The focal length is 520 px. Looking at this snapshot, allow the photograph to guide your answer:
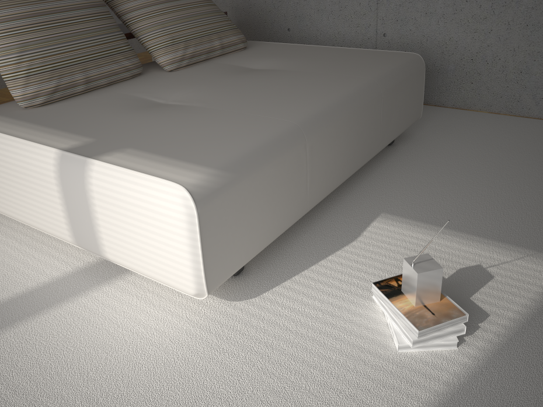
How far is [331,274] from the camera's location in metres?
2.03

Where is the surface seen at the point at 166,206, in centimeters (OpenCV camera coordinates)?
(-34, 1, 165)

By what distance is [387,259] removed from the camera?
210 cm

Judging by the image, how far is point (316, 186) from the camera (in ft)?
7.39

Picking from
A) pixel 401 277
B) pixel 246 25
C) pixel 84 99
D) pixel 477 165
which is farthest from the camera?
pixel 246 25

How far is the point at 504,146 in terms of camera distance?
308cm

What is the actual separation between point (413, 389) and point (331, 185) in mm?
1052

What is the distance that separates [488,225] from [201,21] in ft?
6.77

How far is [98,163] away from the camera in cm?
180

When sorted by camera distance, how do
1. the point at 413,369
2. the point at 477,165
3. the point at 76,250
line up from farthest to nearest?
the point at 477,165 > the point at 76,250 > the point at 413,369

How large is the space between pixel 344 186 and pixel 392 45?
65.2 inches

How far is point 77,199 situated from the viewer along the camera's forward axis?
6.33ft

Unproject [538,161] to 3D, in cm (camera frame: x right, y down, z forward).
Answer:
(148, -24, 287)

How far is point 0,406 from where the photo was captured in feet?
5.06

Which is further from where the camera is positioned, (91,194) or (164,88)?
(164,88)

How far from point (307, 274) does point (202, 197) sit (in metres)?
0.62

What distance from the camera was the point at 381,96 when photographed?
2.65 meters

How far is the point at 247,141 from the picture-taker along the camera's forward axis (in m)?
1.91

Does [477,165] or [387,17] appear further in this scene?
[387,17]

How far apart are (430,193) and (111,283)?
1.57m

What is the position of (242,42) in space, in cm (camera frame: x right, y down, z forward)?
(-20, -109, 342)

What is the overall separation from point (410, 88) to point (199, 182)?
180 centimetres

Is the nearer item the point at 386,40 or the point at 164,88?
the point at 164,88
